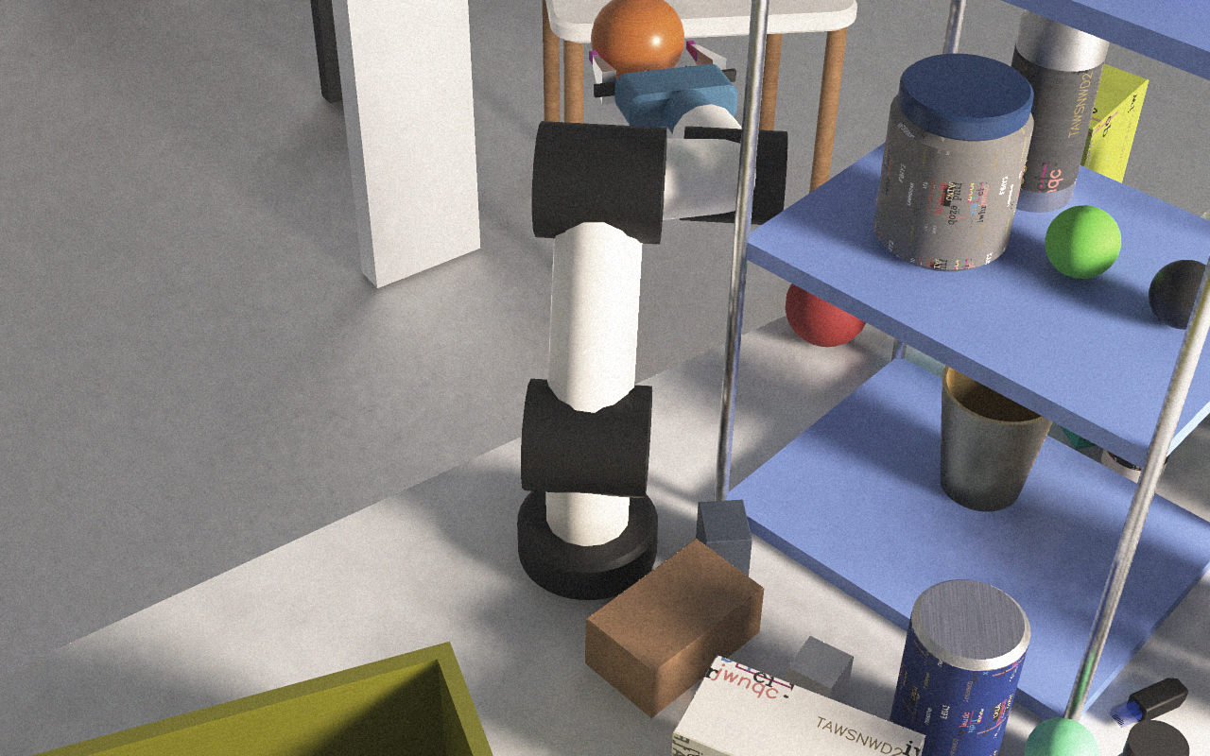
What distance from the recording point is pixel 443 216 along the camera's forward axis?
8.250 feet

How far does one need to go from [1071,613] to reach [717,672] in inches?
10.53

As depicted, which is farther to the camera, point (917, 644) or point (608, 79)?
point (608, 79)

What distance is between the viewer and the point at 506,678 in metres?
1.014

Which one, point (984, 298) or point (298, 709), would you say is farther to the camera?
point (984, 298)

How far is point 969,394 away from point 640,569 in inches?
10.39

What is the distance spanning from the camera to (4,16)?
3174mm

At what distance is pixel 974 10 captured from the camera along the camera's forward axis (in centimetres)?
323.1

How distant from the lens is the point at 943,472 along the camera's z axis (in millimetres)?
1115

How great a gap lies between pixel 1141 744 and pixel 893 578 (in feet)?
0.907

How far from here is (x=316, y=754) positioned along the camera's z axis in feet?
2.912

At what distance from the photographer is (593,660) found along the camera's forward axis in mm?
1012

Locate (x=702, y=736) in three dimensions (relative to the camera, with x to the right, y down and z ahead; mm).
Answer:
(54, 199, 889)

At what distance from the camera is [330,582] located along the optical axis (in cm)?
107.4

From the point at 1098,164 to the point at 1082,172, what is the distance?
0.198 m

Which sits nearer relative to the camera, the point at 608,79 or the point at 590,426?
the point at 590,426

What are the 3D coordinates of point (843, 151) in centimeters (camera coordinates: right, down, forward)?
(42.2, -40.0, 283.3)
